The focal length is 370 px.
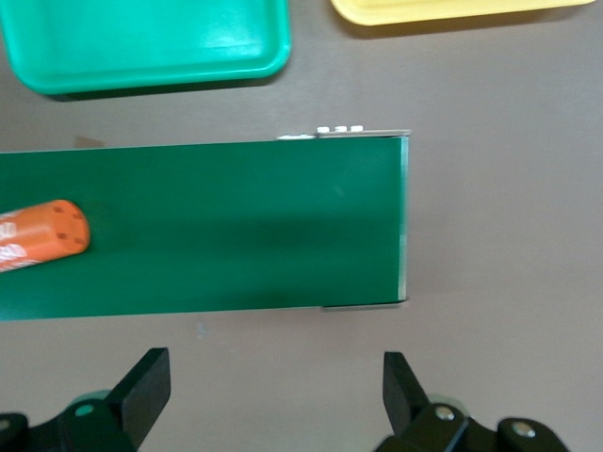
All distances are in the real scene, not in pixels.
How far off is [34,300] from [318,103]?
1.057 ft

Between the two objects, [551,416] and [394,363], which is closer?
[394,363]

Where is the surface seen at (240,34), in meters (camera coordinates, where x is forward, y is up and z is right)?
(0.348, 0.186, -0.061)

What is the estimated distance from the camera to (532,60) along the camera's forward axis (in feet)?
1.178

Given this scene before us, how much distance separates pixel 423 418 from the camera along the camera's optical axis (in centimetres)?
10.2

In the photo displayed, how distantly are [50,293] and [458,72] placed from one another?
438 mm

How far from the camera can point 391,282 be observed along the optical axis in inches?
13.17

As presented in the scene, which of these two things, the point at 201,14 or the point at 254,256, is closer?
the point at 254,256

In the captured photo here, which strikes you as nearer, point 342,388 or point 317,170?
point 317,170

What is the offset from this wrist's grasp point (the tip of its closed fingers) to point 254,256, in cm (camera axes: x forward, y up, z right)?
(15.8, 3.4, -3.2)

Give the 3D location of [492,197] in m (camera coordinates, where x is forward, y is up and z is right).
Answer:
(0.388, 0.032, 0.202)

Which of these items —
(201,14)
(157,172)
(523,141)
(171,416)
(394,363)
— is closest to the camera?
(394,363)

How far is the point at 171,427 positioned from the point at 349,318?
0.841ft

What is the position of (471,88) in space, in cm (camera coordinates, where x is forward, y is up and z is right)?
(36.4, 14.0, 16.9)

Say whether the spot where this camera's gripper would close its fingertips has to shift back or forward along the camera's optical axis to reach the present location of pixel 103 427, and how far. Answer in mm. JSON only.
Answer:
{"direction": "back", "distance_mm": 66}

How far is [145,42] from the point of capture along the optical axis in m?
0.347

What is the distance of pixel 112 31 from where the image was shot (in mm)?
345

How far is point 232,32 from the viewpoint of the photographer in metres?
0.347

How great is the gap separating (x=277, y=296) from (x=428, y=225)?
7.16 inches

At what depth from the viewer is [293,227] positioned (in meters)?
0.318

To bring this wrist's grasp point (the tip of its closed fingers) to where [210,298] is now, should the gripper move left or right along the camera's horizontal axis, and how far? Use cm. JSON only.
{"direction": "left", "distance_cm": 7.3}

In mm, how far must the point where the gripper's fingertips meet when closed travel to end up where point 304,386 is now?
298

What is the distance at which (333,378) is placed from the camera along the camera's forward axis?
1.412 feet

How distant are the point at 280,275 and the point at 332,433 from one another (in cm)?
25.0

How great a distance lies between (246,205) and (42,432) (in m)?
0.225

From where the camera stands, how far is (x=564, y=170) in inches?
15.10

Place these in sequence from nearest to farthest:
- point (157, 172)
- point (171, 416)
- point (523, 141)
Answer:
point (157, 172), point (523, 141), point (171, 416)
